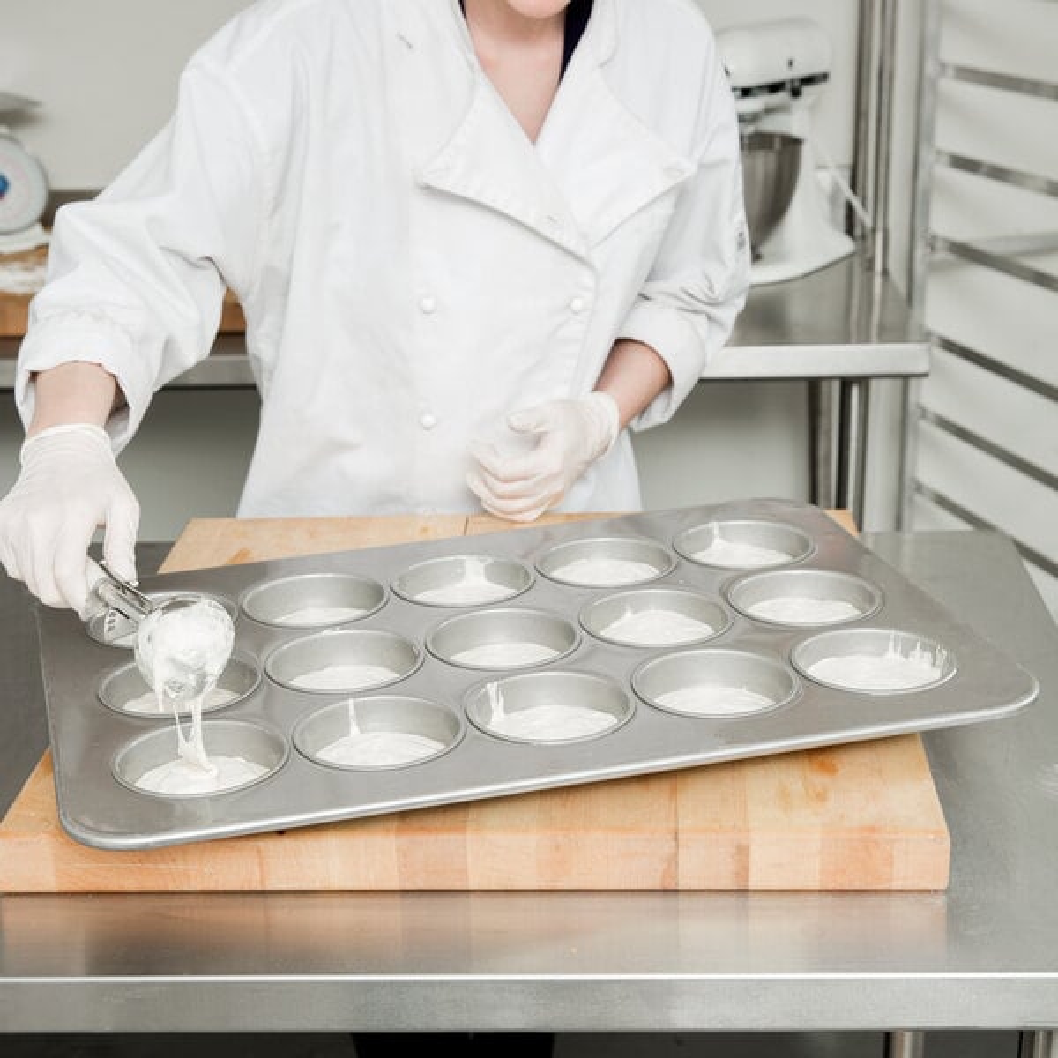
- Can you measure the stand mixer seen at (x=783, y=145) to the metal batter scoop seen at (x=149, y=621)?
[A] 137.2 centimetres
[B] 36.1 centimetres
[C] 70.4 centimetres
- A
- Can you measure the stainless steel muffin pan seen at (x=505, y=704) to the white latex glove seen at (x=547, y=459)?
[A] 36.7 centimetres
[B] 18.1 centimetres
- A
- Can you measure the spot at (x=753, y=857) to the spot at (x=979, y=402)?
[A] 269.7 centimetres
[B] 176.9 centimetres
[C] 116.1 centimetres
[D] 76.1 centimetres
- B
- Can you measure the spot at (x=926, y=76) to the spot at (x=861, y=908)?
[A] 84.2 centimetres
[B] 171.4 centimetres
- B
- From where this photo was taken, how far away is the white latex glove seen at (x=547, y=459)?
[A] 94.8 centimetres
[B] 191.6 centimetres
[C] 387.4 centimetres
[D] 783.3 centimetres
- B
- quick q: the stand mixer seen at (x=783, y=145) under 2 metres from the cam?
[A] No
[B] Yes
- A
